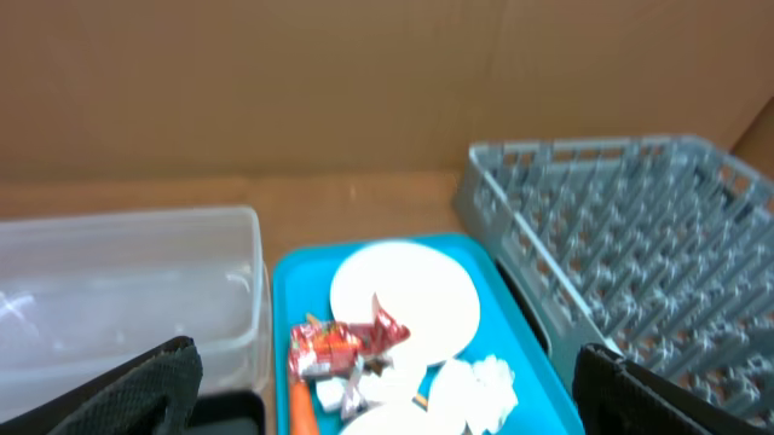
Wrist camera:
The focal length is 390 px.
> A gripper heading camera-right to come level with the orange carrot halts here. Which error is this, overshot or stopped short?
overshot
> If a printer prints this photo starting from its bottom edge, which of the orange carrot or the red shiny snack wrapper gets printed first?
the orange carrot
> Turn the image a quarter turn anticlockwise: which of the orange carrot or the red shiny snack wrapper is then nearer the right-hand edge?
the orange carrot
